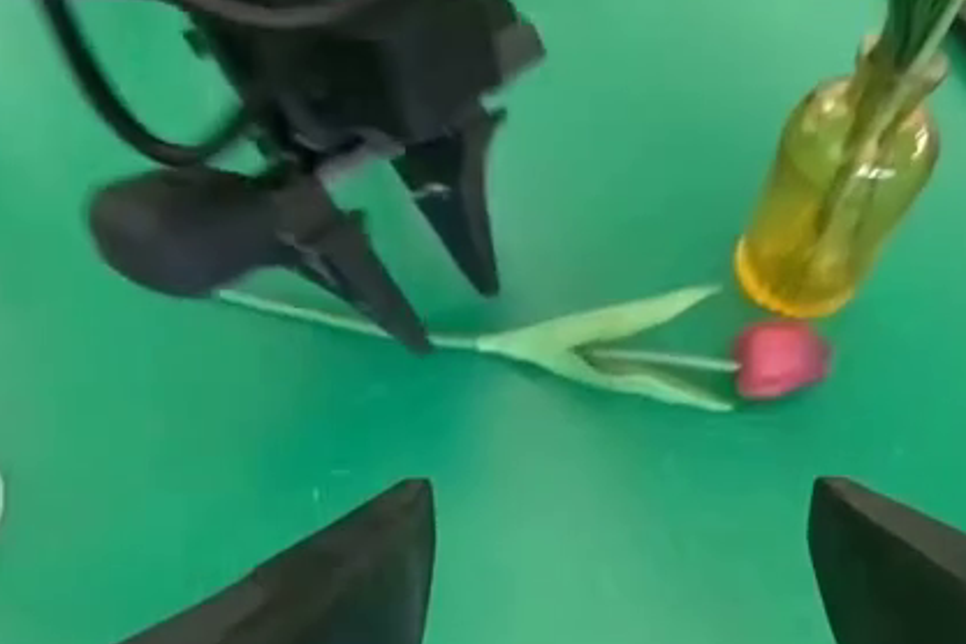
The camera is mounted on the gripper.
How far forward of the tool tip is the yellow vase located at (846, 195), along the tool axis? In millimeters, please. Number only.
224
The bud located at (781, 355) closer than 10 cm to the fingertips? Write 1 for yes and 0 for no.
0
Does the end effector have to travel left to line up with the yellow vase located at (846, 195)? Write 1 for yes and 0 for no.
0
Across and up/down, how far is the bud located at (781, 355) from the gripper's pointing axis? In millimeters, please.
right: 93, down: 46
